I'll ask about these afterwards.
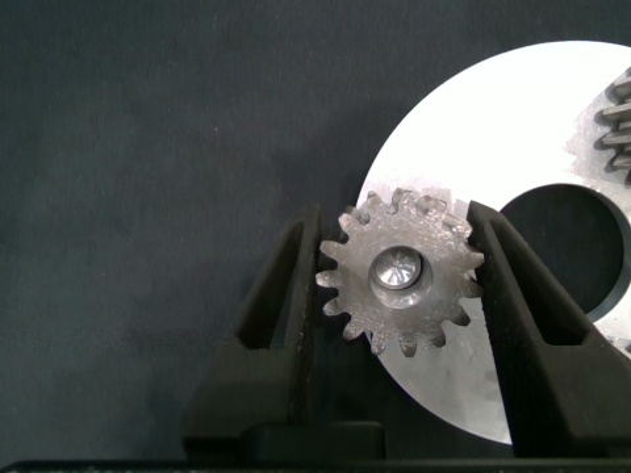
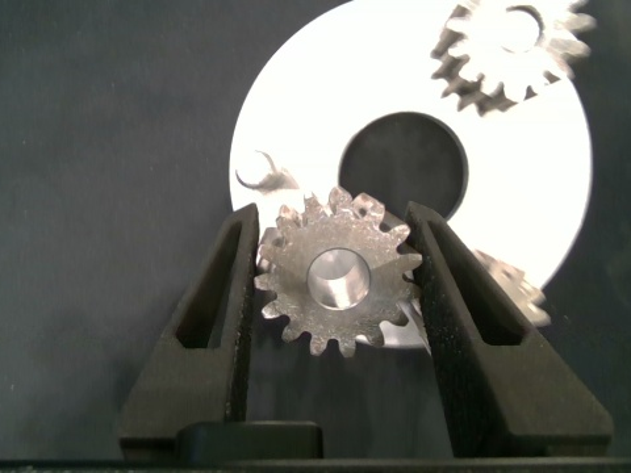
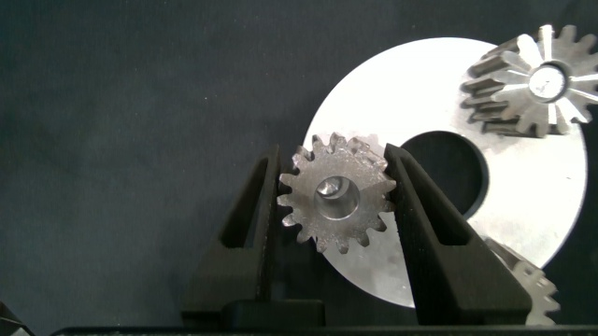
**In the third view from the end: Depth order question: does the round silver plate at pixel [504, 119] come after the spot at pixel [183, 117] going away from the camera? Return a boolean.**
False

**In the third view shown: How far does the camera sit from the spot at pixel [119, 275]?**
Around 7.5 in

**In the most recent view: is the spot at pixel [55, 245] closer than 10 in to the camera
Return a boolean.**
True

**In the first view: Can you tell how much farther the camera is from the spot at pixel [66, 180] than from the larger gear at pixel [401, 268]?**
Around 2.6 in

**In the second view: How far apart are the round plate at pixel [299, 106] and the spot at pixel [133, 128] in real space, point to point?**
Around 2.9 in

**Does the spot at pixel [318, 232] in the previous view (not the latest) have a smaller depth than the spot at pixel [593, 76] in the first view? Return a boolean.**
True

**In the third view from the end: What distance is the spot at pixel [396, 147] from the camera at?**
Around 5.6 in

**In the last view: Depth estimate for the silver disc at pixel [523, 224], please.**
Around 6.0 in

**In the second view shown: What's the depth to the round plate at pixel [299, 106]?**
Around 6.8 in

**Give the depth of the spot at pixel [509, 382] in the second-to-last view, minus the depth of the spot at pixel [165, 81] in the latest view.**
-3.9 in

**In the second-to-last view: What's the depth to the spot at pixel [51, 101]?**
Around 7.2 in

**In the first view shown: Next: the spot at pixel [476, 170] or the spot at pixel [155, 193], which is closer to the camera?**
The spot at pixel [476, 170]

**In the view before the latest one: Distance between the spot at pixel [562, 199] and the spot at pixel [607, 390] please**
Around 3.3 in

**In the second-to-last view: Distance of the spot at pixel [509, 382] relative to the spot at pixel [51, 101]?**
Around 8.1 in

